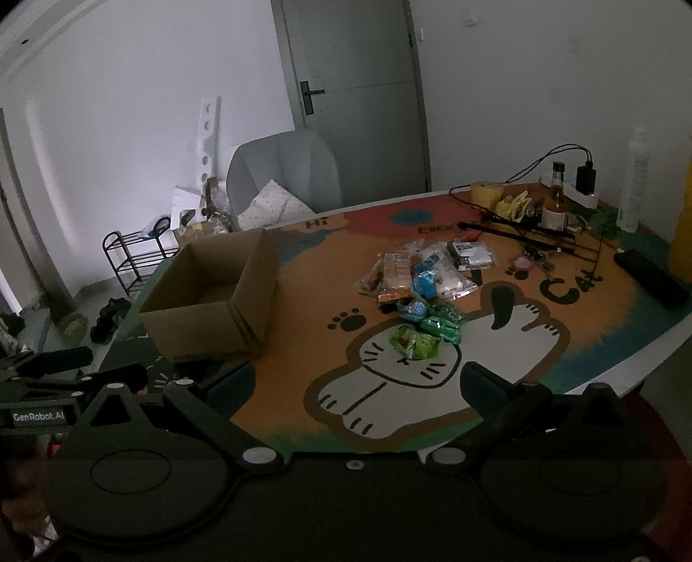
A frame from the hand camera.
pixel (575, 327) range from camera (m):
0.4
deeper object, pixel (164, 38) vs pixel (104, 201):
pixel (104, 201)
pixel (474, 31) distance to camera (m):
1.0
pixel (488, 71) depth value (m):
1.0
pixel (272, 119) camera range (m):
1.8
distance camera to pixel (103, 256) (m):
2.1
Euclidean distance pixel (103, 256) to pixel (575, 327) (m):
3.0
